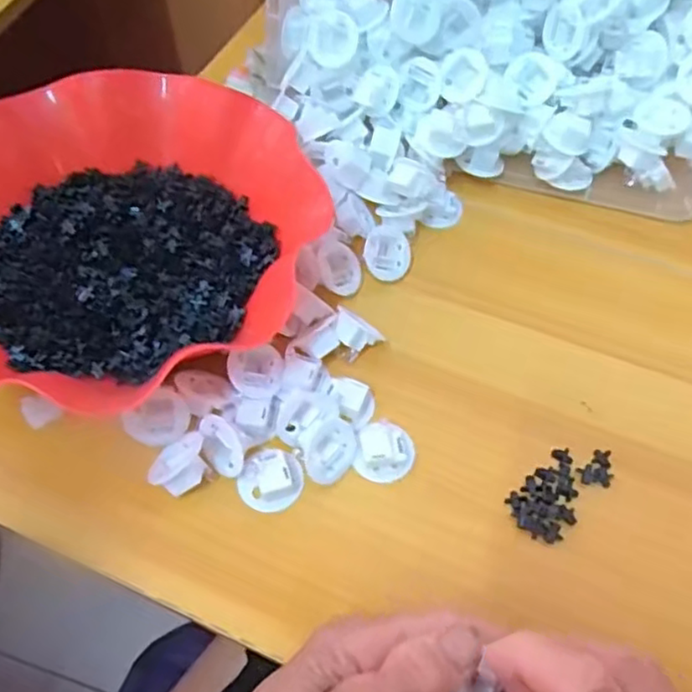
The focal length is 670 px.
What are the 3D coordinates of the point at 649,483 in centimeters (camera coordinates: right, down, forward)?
(15.3, 7.0, 33.6)

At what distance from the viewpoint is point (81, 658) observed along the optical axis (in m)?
0.756

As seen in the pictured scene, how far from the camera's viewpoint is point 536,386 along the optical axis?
1.191ft

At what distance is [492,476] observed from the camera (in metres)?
0.338

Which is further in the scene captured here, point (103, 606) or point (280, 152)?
point (103, 606)

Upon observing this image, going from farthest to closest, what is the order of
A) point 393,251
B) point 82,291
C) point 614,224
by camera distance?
point 614,224, point 393,251, point 82,291

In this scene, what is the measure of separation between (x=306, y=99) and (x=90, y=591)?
0.617 meters

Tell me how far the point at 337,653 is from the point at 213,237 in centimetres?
24.4

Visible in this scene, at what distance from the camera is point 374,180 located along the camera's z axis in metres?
0.401

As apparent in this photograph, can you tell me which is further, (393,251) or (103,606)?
(103,606)

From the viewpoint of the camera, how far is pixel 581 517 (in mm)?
325

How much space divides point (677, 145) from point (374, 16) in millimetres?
204

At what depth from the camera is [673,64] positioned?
0.396 meters

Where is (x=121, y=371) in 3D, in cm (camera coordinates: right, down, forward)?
(-11.7, 1.3, 34.9)

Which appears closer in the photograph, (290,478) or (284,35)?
(290,478)

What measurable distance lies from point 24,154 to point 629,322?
401 millimetres

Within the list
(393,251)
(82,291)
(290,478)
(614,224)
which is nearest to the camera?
(290,478)

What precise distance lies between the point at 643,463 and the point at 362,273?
7.29 inches

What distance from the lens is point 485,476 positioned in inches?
13.31

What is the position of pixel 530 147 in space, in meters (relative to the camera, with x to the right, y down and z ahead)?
(0.116, -0.125, 0.417)

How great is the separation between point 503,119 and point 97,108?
24.3 centimetres

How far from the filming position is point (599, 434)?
349mm

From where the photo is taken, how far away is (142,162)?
0.409m
